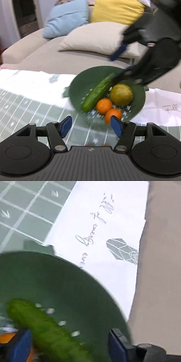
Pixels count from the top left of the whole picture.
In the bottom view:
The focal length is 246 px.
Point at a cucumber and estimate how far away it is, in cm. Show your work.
Location: (61, 346)
Opposite edges: (47, 359), (70, 336)
Apparent size = √((70 − 47)² + (359 − 336)²) = 33 px
True size ≈ 3.3 cm
Distance from the camera = focal length × true size ÷ apparent size = 246 × 3.3 ÷ 33 = 24.6 cm
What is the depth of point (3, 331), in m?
0.271
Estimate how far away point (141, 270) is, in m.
0.398
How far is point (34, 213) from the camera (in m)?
0.379
